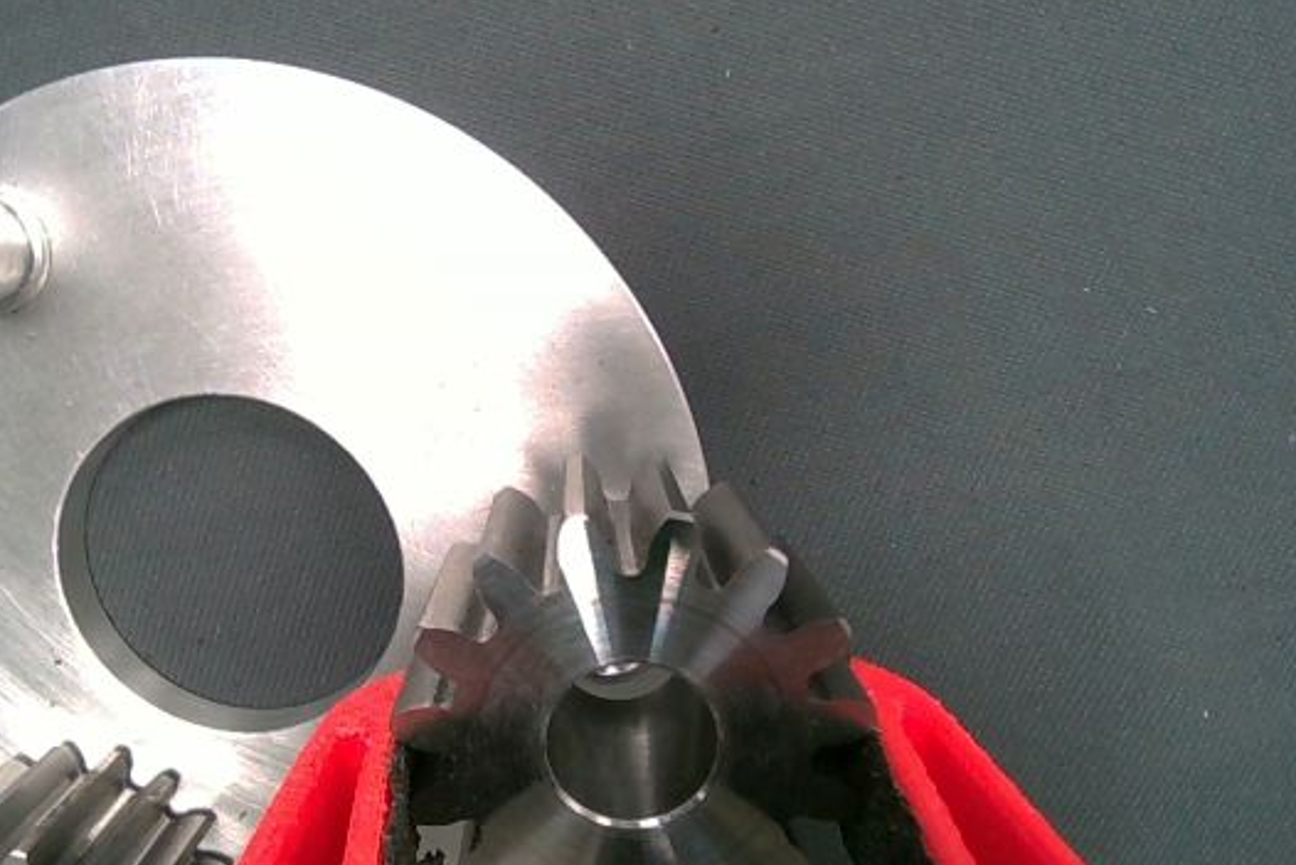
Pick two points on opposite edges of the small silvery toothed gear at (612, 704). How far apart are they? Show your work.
Actual span ≈ 3.9 cm
Edges: (417, 648), (845, 772)
Span in the image = √((845 − 417)² + (772 − 648)²) = 446 px
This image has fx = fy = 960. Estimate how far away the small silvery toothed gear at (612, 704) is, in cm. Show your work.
Distance from the camera = focal length × actual span ÷ span in the image = 960 × 3.9 ÷ 446 = 8.4 cm
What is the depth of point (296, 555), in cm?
14.2
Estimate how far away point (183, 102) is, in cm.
12.3
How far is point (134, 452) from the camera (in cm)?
14.1
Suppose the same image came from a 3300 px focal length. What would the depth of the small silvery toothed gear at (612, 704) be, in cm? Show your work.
Distance from the camera = focal length × actual span ÷ span in the image = 3300 × 3.9 ÷ 446 = 28.9 cm
